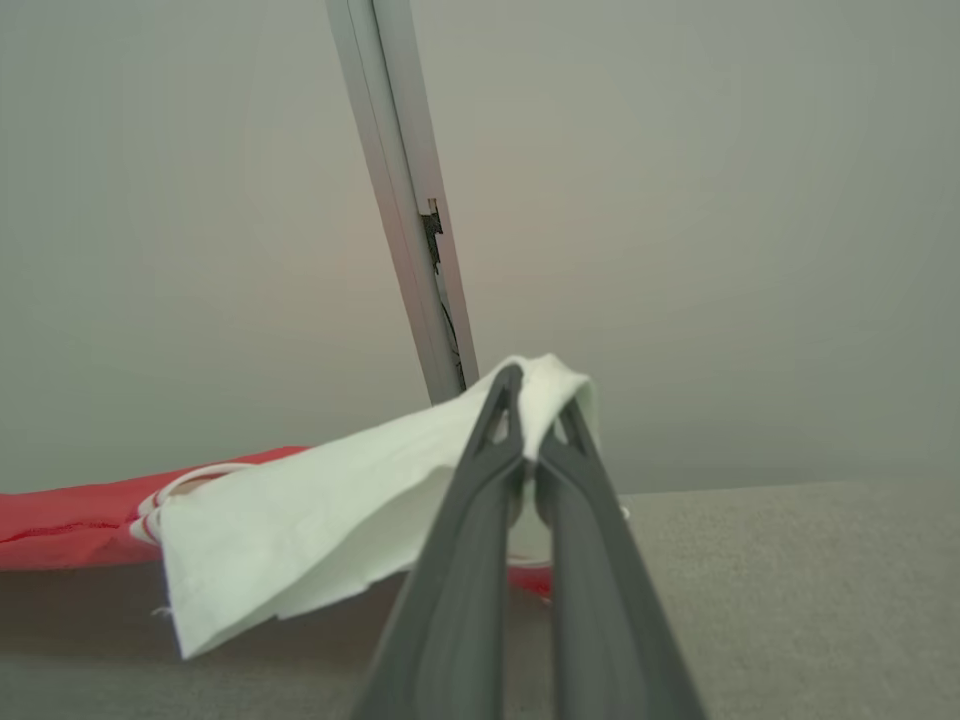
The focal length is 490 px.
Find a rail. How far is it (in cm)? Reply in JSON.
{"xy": [404, 201], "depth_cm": 47.5}
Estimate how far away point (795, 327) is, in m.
0.50
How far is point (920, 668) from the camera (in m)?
0.21
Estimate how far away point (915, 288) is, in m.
0.47
